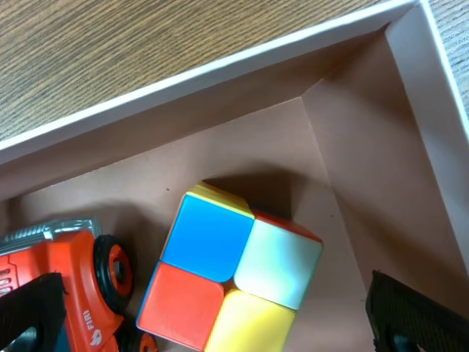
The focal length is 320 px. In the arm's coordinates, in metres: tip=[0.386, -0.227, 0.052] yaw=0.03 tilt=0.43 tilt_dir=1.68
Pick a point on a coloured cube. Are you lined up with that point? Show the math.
Coloured cube: pixel (277, 268)
Spot straight below the gripper: (215, 277)
Offset right in the image: about 0.020 m
Offset up in the image: about 0.003 m
Image right, in the arm's axes = (cos(yaw), sin(yaw)) = (cos(0.03), sin(0.03)) = (1.000, 0.030)
Image up, in the arm's axes = (-sin(yaw), cos(yaw)) = (-0.030, 1.000)
Move = offset right * image right + offset up * image up = 0.020 * (1.000, 0.030) + 0.003 * (-0.030, 1.000) = (0.020, 0.004) m
New position = tip + move = (0.386, -0.227) + (0.020, 0.004) = (0.406, -0.223) m
Length of the move = sqrt(0.020^2 + 0.004^2) = 0.02040 m
Lined up (within 0.02 m)? 0.02040 >= 0.02, so no
